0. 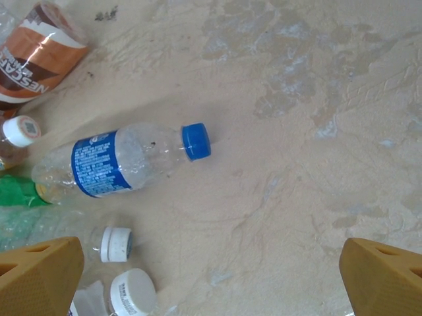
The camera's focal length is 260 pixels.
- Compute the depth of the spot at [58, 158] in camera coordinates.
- Approximately 22.0 cm
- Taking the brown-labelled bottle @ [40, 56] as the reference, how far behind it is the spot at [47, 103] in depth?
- Approximately 5.3 cm
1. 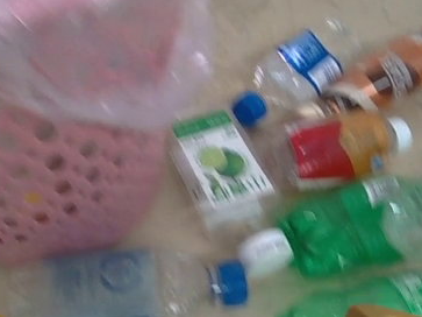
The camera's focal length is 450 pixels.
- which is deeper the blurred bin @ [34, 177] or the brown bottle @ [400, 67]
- The brown bottle
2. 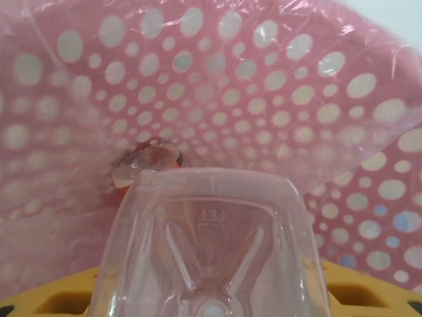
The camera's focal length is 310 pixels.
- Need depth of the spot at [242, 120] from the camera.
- Approximately 23.4 cm
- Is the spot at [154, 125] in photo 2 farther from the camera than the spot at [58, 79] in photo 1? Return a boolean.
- True
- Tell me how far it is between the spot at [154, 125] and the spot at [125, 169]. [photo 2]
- Approximately 5.2 cm
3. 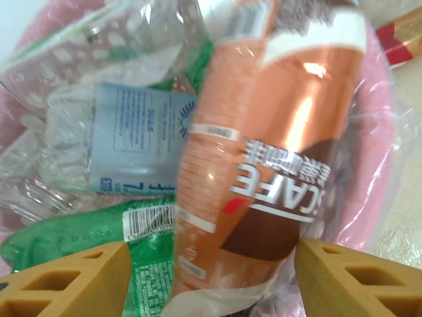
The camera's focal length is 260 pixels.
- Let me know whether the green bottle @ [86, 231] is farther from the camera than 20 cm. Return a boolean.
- False
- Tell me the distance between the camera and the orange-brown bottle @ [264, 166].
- Approximately 7.7 cm
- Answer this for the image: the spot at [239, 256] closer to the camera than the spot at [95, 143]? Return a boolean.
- True
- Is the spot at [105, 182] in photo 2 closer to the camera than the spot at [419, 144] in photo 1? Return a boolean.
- True
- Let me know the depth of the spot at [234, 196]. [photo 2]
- Approximately 7.9 cm
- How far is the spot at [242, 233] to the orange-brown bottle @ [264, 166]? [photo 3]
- Approximately 2.2 cm
